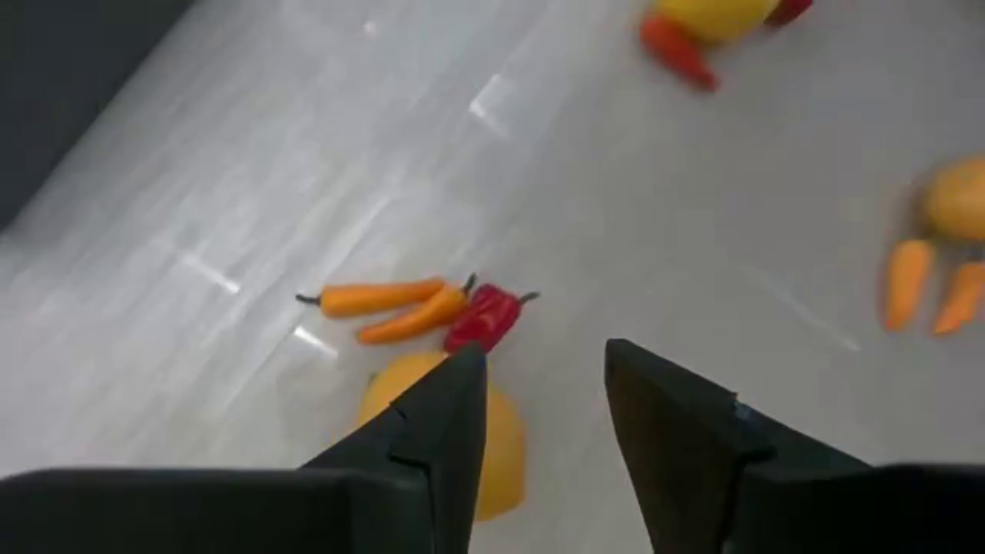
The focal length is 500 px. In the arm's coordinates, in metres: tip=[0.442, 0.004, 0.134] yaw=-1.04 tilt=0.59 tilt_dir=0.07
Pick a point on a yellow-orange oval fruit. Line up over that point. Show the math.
Yellow-orange oval fruit: at (956, 193)
Where the gripper would land: (441, 369)
Error right in the image ≈ 0.292 m
Error up in the image ≈ 0.099 m
Image right, in the arm's axes = (cos(yaw), sin(yaw)) = (cos(-1.04), sin(-1.04)) = (0.506, -0.862)
Image up, in the arm's axes = (-sin(yaw), cos(yaw)) = (0.862, 0.506)
Move = error right · image right + error up · image up = 0.292 · (0.506, -0.862) + 0.099 · (0.862, 0.506) = (0.233, -0.202) m
New position = tip + move = (0.442, 0.004) + (0.233, -0.202) = (0.675, -0.198) m
Length of the move = √(0.233² + (-0.202)²) = 0.308 m
Lined up before the move (within 0.02 m)? 0.308 ≥ 0.02, so no
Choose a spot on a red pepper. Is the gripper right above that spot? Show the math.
Red pepper: at (490, 316)
Where the gripper would land: (441, 369)
Error right in the image ≈ 0.018 m
Error up in the image ≈ 0.022 m
Image right, in the arm's axes = (cos(yaw), sin(yaw)) = (cos(-1.04), sin(-1.04)) = (0.506, -0.862)
Image up, in the arm's axes = (-sin(yaw), cos(yaw)) = (0.862, 0.506)
Move = error right · image right + error up · image up = 0.018 · (0.506, -0.862) + 0.022 · (0.862, 0.506) = (0.028, -0.004) m
New position = tip + move = (0.442, 0.004) + (0.028, -0.004) = (0.470, 0.000) m
Length of the move = √(0.028² + (-0.004)²) = 0.028 m
Lined up (within 0.02 m)? 0.028 ≥ 0.02, so no
